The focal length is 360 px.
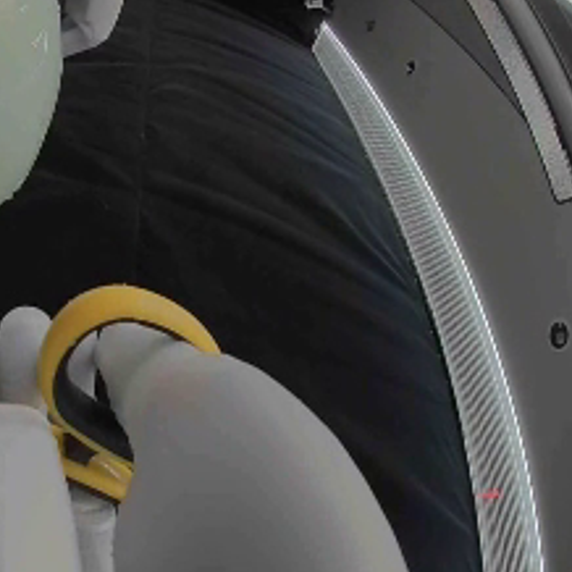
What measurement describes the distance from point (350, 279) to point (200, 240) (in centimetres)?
60.4

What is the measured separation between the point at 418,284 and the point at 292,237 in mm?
769

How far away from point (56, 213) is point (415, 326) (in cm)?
136.6

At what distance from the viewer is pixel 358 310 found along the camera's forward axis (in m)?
1.30

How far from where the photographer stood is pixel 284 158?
4.958 feet

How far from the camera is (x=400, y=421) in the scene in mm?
1182

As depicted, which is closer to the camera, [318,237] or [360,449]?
[360,449]

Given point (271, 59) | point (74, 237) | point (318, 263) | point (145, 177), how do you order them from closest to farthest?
point (74, 237)
point (145, 177)
point (318, 263)
point (271, 59)

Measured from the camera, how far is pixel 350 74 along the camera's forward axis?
2342 mm

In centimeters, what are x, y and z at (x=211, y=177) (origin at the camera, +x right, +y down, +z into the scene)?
(-22.8, -29.1, 116.2)

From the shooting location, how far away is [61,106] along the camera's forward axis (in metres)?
0.95

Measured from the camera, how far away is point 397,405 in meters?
1.21

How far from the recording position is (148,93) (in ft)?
4.05

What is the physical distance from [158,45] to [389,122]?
1233 mm

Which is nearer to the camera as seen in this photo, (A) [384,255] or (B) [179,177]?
(B) [179,177]

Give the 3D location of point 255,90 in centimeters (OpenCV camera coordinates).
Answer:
(-9.8, -77.3, 173.5)

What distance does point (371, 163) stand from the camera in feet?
6.81
